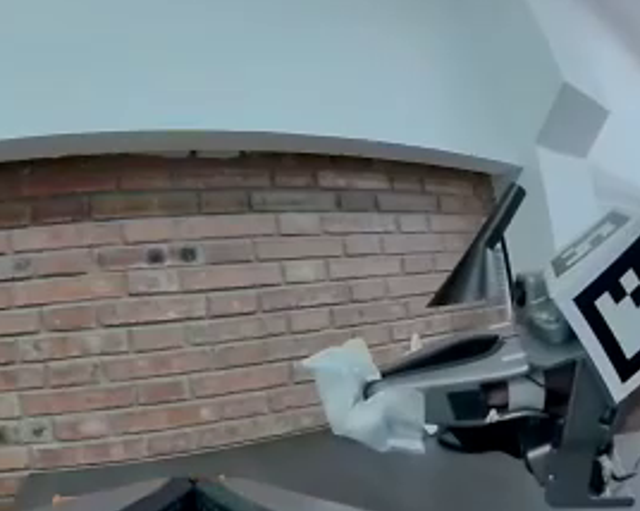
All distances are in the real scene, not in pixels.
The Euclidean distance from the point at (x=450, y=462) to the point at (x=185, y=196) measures 78.6 cm.
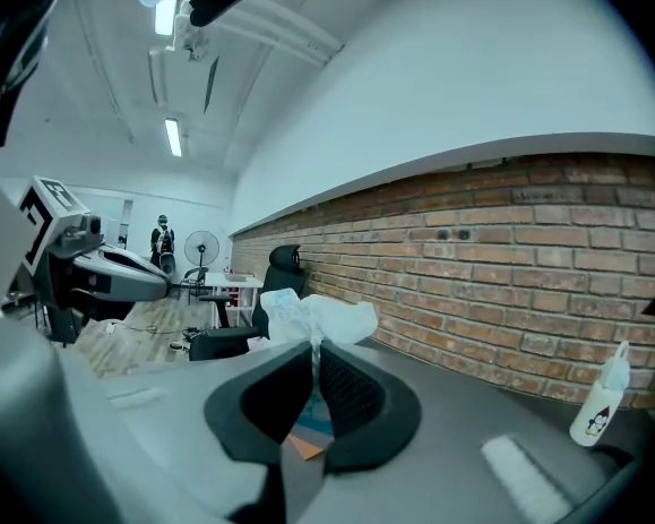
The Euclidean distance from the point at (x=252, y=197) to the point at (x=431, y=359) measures 241.0 cm.
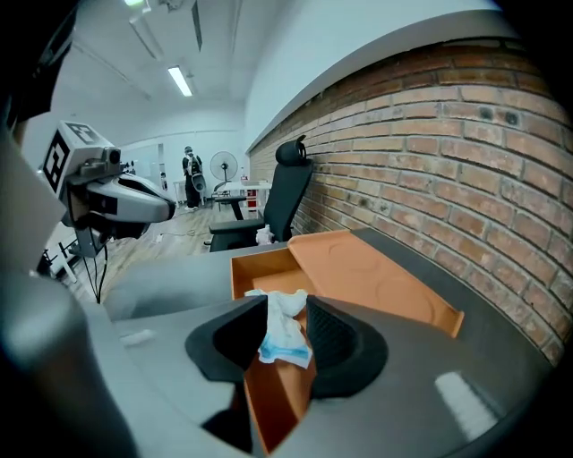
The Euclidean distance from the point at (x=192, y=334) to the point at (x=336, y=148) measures 80.7 cm.
